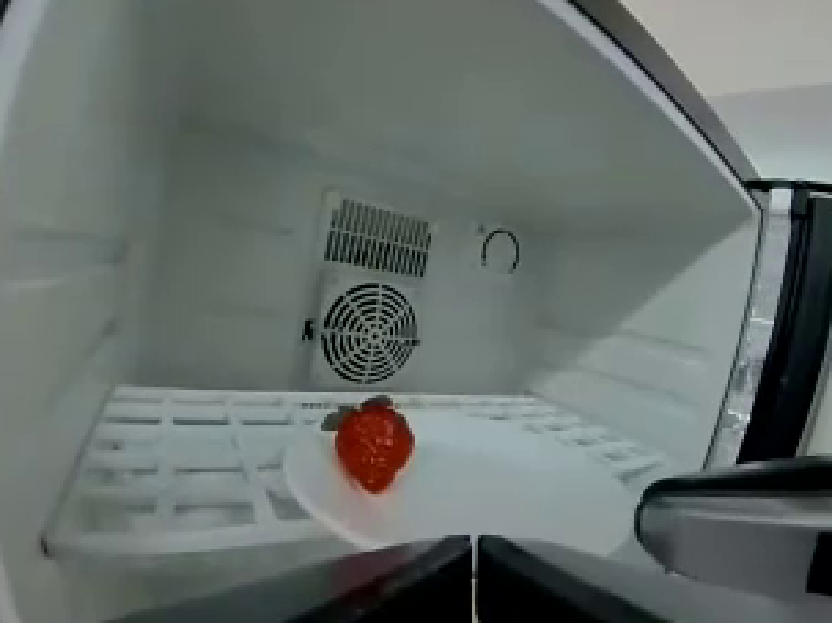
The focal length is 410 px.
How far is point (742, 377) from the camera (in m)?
0.267
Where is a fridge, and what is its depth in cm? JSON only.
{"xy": [264, 127], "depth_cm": 23.8}
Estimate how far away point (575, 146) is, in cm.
21.7
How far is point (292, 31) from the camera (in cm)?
13.8
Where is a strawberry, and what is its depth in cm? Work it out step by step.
Location: (374, 440)
Endpoints: (359, 407), (390, 480)
Size in the image = sqrt((390 - 359)^2 + (480 - 407)^2) = 79 px
Actual size ≈ 3.3 cm
Depth = focal length * actual size / size in the image = 410 * 3.3 / 79 = 17.1 cm
